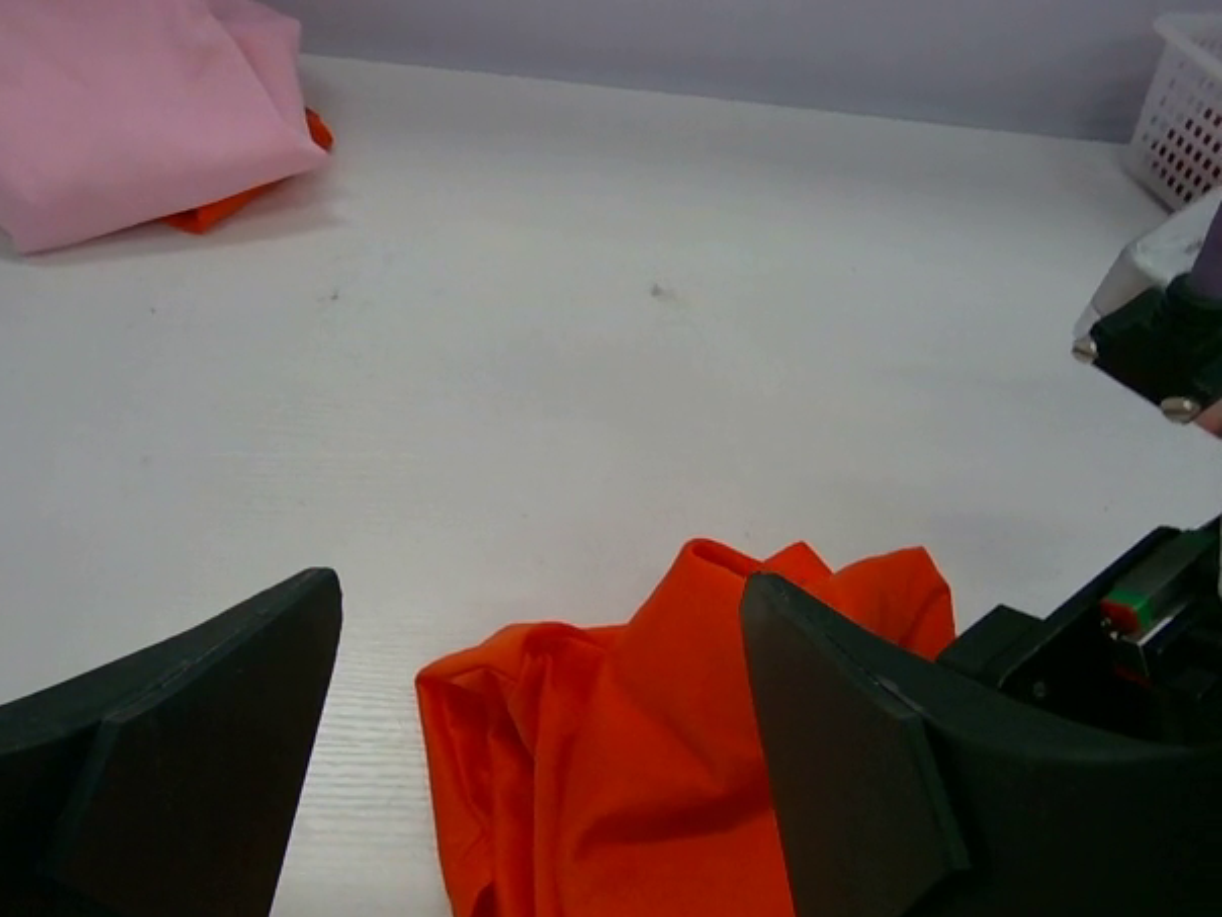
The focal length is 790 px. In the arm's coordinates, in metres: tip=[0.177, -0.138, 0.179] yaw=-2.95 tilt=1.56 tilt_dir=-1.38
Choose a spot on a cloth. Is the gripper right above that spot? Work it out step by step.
Cloth: pixel (85, 120)
Spot straight below the gripper: (486, 830)
Gap right in the image ≈ -0.245 m
Gap up in the image ≈ 0.345 m
Image right, in the arm's axes = (cos(yaw), sin(yaw)) = (cos(-2.95), sin(-2.95)) = (-0.982, -0.190)
Image up, in the arm's axes = (-sin(yaw), cos(yaw)) = (0.190, -0.982)
Move = gap right × image right + gap up × image up = -0.245 × (-0.982, -0.190) + 0.345 × (0.190, -0.982) = (0.306, -0.292) m
New position = tip + move = (0.177, -0.138) + (0.306, -0.292) = (0.483, -0.430) m
Length of the move = √(0.306² + (-0.292)²) = 0.423 m
Lined up (within 0.02 m)? 0.423 ≥ 0.02, so no
